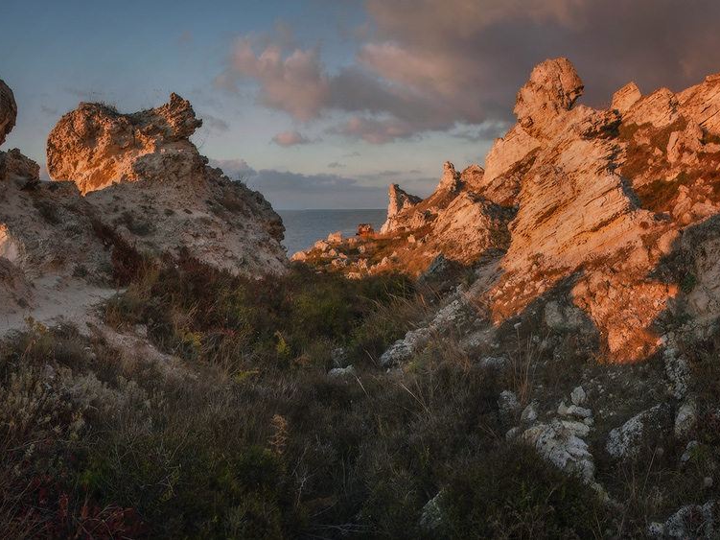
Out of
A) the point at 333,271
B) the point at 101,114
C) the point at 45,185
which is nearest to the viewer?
the point at 45,185

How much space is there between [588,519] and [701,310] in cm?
351

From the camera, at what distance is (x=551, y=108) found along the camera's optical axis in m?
37.6

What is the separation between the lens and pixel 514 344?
7651 mm

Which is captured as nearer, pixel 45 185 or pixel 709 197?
pixel 45 185

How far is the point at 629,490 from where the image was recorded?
4.46 m

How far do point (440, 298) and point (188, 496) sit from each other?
8890 millimetres

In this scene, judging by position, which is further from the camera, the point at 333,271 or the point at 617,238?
the point at 333,271

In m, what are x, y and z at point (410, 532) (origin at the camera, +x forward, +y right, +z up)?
(4.15, 0.39, -2.14)

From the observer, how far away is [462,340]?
869 cm

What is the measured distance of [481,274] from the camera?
12.3 m

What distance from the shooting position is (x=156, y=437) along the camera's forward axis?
4.37 metres

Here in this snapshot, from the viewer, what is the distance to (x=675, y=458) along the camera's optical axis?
4.75 metres

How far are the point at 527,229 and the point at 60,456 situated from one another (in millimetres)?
10642

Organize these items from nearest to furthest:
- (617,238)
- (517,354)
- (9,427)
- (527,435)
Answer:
(9,427) < (527,435) < (517,354) < (617,238)

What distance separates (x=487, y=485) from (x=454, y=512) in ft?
1.23

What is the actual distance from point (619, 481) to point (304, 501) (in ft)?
9.01

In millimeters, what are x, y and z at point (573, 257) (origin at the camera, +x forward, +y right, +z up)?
(9587, 3802, 226)

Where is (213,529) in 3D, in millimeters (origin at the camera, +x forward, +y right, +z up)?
(3746, -1140, -2003)

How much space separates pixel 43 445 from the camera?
3988 mm

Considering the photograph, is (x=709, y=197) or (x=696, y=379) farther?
(x=709, y=197)

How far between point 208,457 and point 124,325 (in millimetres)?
5197

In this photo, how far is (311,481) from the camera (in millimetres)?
4856
